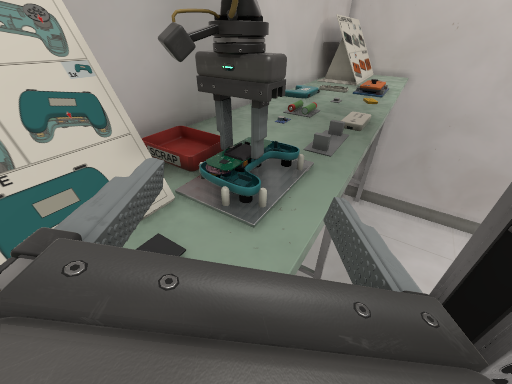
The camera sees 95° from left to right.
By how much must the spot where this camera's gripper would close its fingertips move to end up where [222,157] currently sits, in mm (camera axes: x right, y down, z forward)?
(-45, -50, 188)

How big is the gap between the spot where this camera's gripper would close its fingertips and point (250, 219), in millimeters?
133

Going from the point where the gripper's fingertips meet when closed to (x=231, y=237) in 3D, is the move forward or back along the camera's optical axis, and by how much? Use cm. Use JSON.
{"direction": "forward", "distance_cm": 11.2}

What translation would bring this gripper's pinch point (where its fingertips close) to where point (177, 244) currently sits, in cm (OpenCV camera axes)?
(-8.0, 5.6, 9.7)

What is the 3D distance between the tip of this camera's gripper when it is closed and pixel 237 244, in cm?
11.9

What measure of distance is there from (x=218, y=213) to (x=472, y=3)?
5.201 ft

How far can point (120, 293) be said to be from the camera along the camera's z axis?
51mm

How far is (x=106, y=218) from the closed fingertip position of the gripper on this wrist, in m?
0.084

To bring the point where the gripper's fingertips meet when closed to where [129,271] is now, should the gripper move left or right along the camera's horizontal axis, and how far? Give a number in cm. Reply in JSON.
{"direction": "left", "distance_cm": 2.6}

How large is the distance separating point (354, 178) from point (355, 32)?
3.108ft

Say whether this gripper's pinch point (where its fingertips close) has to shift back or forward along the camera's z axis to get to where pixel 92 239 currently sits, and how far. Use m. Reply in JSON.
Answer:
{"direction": "back", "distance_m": 0.075}

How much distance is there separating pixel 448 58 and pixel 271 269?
1.579 metres

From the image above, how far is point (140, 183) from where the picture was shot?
0.370 ft

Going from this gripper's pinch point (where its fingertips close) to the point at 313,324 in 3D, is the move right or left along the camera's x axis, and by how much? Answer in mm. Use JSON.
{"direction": "right", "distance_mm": 17}

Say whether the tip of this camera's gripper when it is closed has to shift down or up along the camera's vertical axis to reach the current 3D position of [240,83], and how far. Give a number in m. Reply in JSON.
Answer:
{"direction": "up", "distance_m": 0.130}

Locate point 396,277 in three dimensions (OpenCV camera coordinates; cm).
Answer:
(5.8, 3.5, 9.7)

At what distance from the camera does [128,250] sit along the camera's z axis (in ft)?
0.200

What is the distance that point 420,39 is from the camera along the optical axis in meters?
1.233

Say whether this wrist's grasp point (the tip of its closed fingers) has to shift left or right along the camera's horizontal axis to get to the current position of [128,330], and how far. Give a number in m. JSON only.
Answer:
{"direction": "left", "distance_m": 0.021}

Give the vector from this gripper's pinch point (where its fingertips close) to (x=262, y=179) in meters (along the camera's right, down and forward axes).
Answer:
(0.014, -0.019, 0.206)
